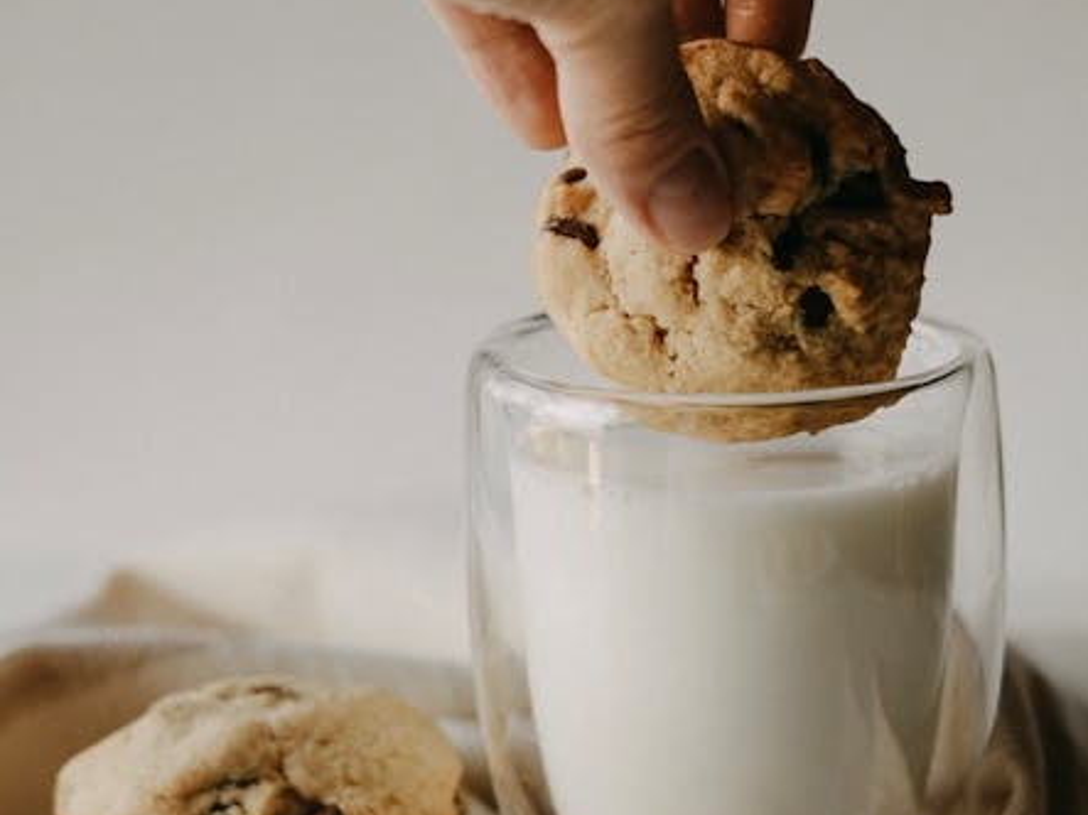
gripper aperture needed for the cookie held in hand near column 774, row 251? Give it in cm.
Around 5.9 centimeters across.

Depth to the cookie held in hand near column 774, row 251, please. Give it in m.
The cookie held in hand near column 774, row 251 sits about 0.416 meters away.

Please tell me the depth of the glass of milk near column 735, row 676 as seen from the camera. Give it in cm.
It's about 44.4 centimeters away.

